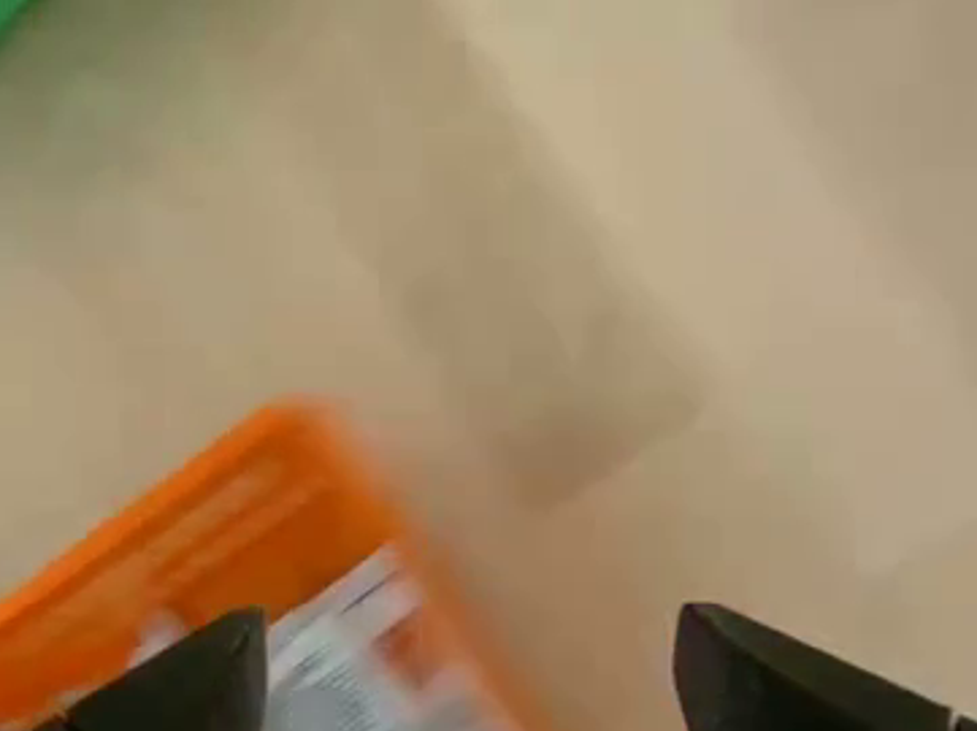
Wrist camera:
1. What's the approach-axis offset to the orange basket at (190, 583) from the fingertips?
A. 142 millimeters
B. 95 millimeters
B
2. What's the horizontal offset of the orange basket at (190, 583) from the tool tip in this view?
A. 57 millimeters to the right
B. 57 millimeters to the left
B
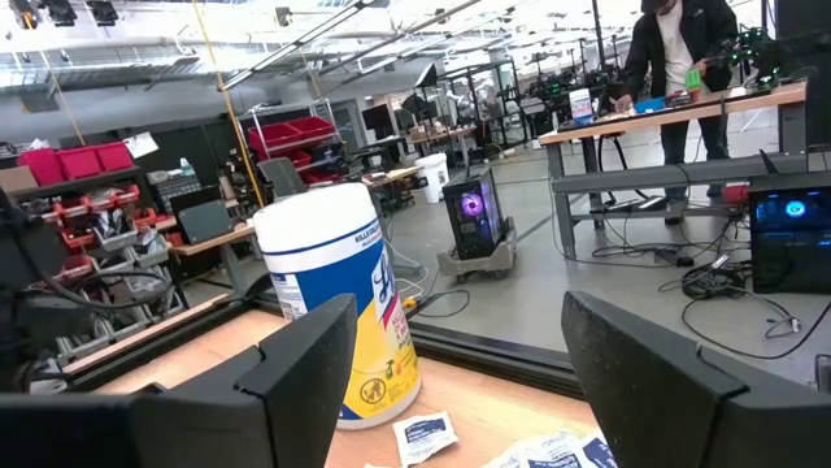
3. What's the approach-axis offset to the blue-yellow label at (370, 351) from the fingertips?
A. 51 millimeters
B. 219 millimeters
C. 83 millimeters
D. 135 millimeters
B
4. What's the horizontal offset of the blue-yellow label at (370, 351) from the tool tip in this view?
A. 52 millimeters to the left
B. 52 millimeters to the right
A
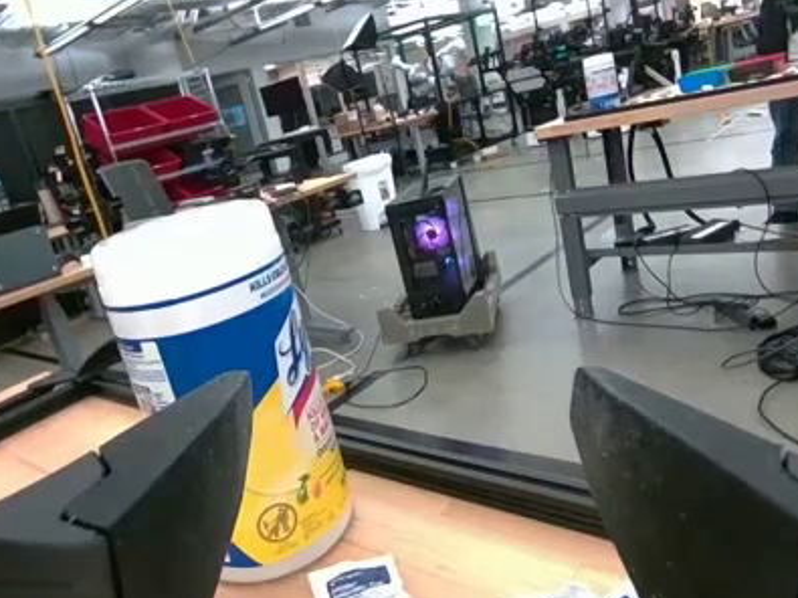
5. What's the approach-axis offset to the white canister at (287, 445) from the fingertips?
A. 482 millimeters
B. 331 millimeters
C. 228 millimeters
C
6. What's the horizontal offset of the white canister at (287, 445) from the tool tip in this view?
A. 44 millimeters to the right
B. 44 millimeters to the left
B
